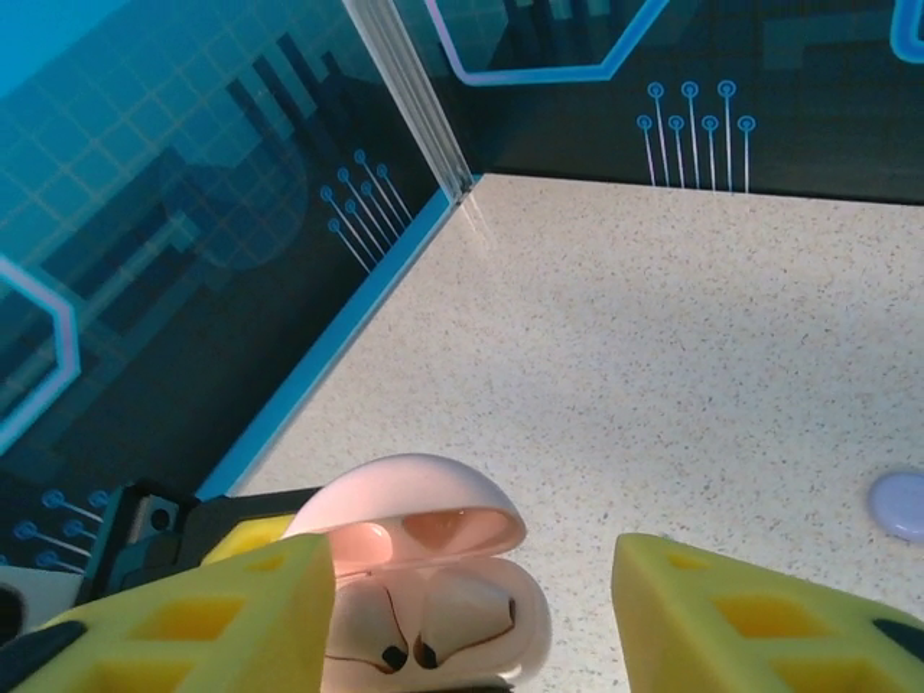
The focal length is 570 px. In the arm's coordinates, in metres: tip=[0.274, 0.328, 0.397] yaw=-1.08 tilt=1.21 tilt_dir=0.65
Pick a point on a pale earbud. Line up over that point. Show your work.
Pale earbud: at (364, 634)
Going straight down, the gripper lands at: (497, 585)
Error right in the image ≈ -0.024 m
Error up in the image ≈ -0.007 m
Image right, in the arm's axes = (cos(yaw), sin(yaw)) = (cos(-1.08), sin(-1.08)) = (0.471, -0.882)
Image up, in the arm's axes = (-sin(yaw), cos(yaw)) = (0.882, 0.471)
Move = error right · image right + error up · image up = -0.024 · (0.471, -0.882) + (-0.007) · (0.882, 0.471) = (-0.017, 0.018) m
New position = tip + move = (0.274, 0.328) + (-0.017, 0.018) = (0.257, 0.346) m
Length of the move = √((-0.017)² + 0.018²) = 0.025 m
Already lined up (within 0.02 m)? 0.025 ≥ 0.02, so no
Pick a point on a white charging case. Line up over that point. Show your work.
White charging case: at (419, 526)
Going straight down, the gripper lands at: (497, 585)
Error right in the image ≈ -0.011 m
Error up in the image ≈ 0.009 m
Image right, in the arm's axes = (cos(yaw), sin(yaw)) = (cos(-1.08), sin(-1.08)) = (0.471, -0.882)
Image up, in the arm's axes = (-sin(yaw), cos(yaw)) = (0.882, 0.471)
Move = error right · image right + error up · image up = -0.011 · (0.471, -0.882) + 0.009 · (0.882, 0.471) = (0.003, 0.014) m
New position = tip + move = (0.274, 0.328) + (0.003, 0.014) = (0.277, 0.342) m
Length of the move = √(0.003² + 0.014²) = 0.014 m
Already lined up (within 0.02 m)? 0.014 < 0.02, so yes
